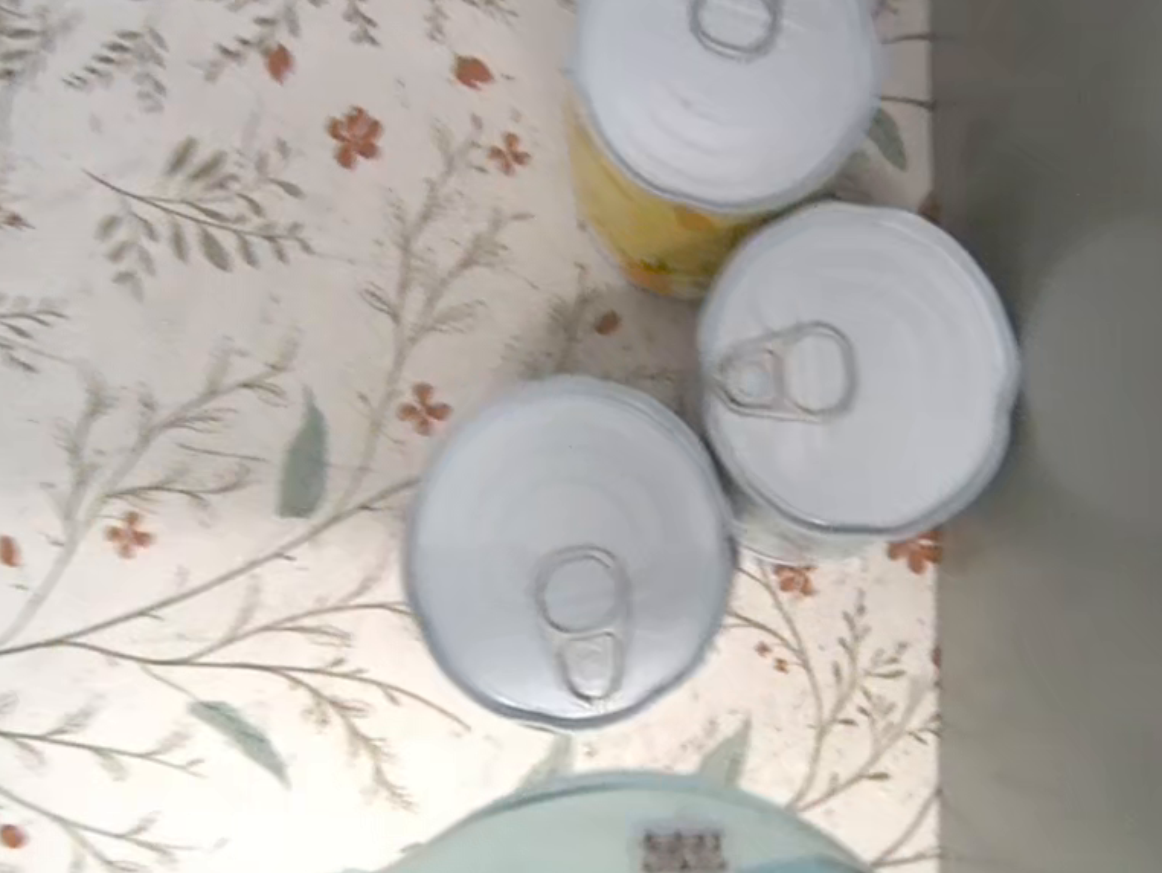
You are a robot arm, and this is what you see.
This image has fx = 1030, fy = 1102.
viewer distance to the yellow-orange can at <722, 70> (cm) ... 24.7
object width the white-lidded can at <854, 331> (cm) ... 7.5
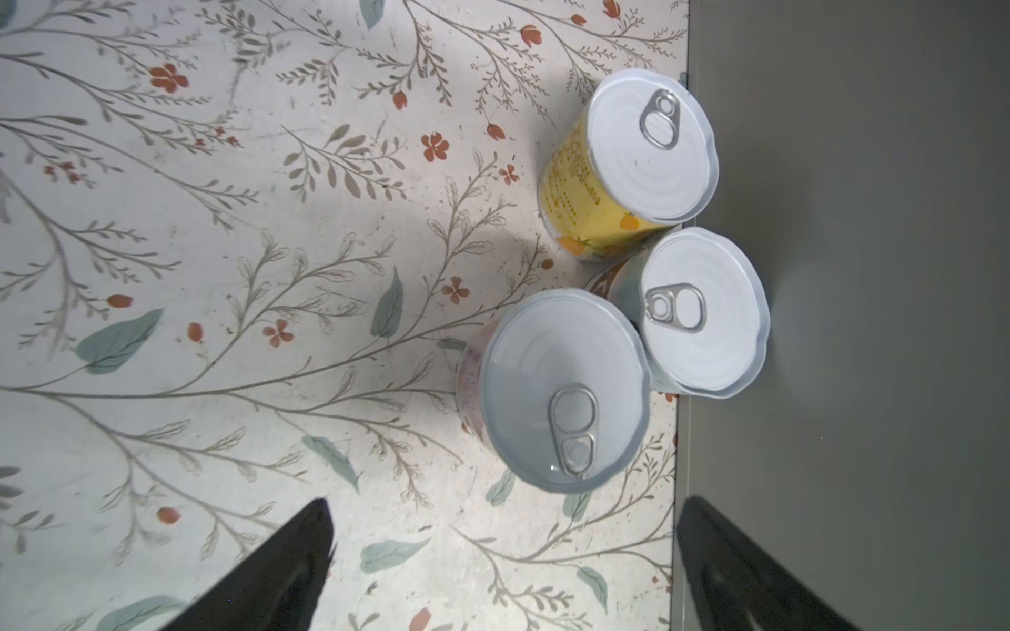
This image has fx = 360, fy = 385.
viewer distance to the white-lidded can at <552, 373> (cm) ... 14.0
object width the yellow can at <629, 178> (cm) ... 7.2
